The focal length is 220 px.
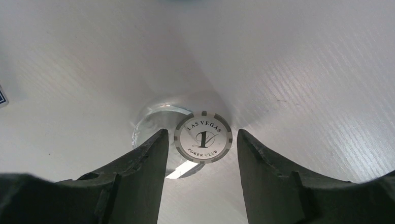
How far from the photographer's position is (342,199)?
0.042 meters

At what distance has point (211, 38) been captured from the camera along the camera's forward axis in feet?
0.443

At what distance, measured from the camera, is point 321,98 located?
0.474 ft

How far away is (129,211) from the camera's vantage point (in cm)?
7.3

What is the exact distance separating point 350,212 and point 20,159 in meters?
0.230

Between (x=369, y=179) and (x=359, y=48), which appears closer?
(x=359, y=48)

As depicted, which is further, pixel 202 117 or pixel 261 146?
pixel 202 117

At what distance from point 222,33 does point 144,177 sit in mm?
94

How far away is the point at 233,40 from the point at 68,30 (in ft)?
0.344

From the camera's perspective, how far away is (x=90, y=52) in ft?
0.474

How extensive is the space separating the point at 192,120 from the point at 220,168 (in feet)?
0.173

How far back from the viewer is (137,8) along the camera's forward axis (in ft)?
0.431

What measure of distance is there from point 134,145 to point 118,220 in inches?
4.15

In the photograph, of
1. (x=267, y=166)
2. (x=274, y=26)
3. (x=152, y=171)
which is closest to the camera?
(x=267, y=166)

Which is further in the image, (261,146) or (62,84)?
(62,84)

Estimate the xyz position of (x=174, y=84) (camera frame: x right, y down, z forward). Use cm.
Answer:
(-1.5, -1.9, 14.9)

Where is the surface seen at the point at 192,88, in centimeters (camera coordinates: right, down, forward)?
(-0.3, -1.6, 14.9)

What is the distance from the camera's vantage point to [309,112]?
149 millimetres

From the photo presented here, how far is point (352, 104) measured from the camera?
145 millimetres

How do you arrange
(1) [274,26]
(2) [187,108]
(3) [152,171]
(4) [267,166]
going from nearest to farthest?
1. (4) [267,166]
2. (3) [152,171]
3. (1) [274,26]
4. (2) [187,108]

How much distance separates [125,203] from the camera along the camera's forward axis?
6.9 cm

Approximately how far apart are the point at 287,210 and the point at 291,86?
0.099 metres

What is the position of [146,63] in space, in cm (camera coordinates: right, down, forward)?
(-3.3, -3.2, 14.5)
